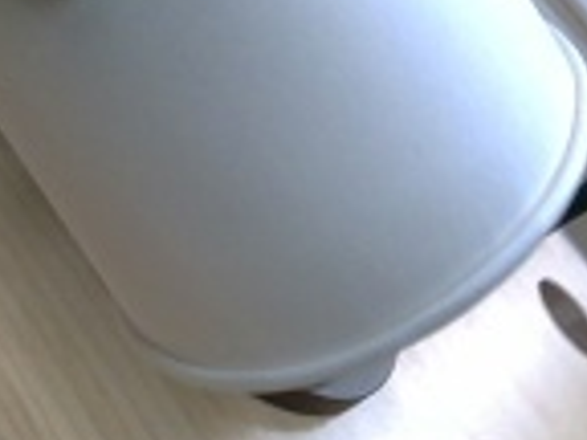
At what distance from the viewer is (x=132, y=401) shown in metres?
0.230

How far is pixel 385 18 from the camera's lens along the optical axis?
0.321 ft

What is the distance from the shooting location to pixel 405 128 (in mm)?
103

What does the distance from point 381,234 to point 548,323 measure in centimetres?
36.8

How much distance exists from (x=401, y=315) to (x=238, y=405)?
0.501 ft

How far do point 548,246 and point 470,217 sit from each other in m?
0.438

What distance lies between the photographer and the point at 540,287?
0.480 meters

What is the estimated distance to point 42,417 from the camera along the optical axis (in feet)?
0.680

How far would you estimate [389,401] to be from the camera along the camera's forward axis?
0.312m

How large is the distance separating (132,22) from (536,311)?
1.288 feet

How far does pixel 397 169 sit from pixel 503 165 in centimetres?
1.6

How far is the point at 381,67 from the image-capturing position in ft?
0.325

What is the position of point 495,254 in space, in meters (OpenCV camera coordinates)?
(0.025, 0.004, 0.113)

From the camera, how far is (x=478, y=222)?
0.366 feet

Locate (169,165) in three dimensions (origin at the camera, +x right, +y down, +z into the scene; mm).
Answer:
(-14, -6, 100)

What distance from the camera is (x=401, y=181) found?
4.13 inches

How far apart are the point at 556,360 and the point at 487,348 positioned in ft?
0.198

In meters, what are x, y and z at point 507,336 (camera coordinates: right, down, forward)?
(0.096, 0.051, 0.411)
